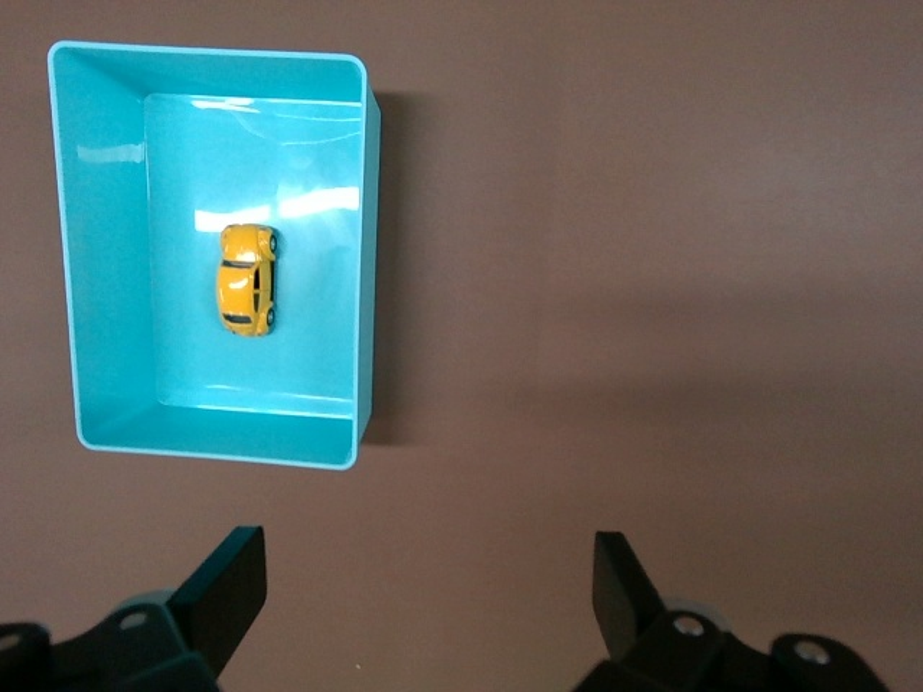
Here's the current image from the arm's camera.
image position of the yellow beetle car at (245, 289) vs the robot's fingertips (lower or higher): higher
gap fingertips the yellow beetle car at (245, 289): 405 mm
